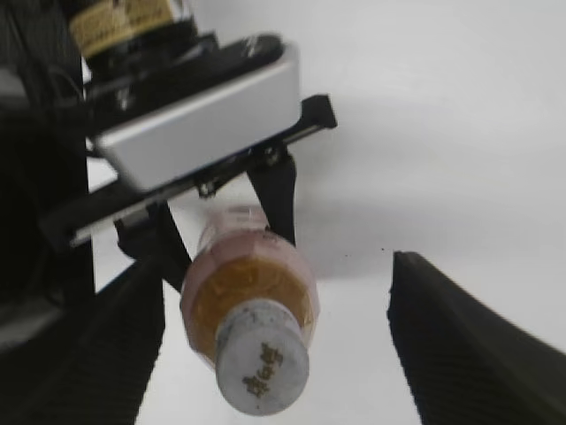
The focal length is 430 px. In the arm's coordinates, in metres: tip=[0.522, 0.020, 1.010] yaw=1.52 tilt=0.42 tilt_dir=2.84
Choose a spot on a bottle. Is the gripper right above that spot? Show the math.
Bottle: at (248, 282)
Going straight down, the gripper lands at: (263, 254)
Error right in the picture ~ -0.007 m
Error up in the picture ~ -0.009 m
Picture right, in the arm's axes = (cos(yaw), sin(yaw)) = (cos(1.52), sin(1.52)) = (0.051, 0.999)
Picture up, in the arm's axes = (-sin(yaw), cos(yaw)) = (-0.999, 0.051)
Move = error right * picture right + error up * picture up = -0.007 * (0.051, 0.999) + (-0.009) * (-0.999, 0.051) = (0.009, -0.007) m
Goal = tip + move = (0.522, 0.020) + (0.009, -0.007) = (0.531, 0.013) m
Distance to move = sqrt(0.009**2 + (-0.007)**2) = 0.011 m
Lined up (within 0.02 m)? 0.011 < 0.02, so yes
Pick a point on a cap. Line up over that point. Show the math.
Cap: at (262, 368)
Going straight down, the gripper lands at: (263, 254)
Error right in the picture ~ -0.004 m
Error up in the picture ~ -0.027 m
Picture right, in the arm's axes = (cos(yaw), sin(yaw)) = (cos(1.52), sin(1.52)) = (0.051, 0.999)
Picture up, in the arm's axes = (-sin(yaw), cos(yaw)) = (-0.999, 0.051)
Move = error right * picture right + error up * picture up = -0.004 * (0.051, 0.999) + (-0.027) * (-0.999, 0.051) = (0.027, -0.005) m
Goal = tip + move = (0.522, 0.020) + (0.027, -0.005) = (0.549, 0.015) m
Distance to move = sqrt(0.027**2 + (-0.005)**2) = 0.027 m
Already lined up (within 0.02 m)? 0.027 >= 0.02, so no
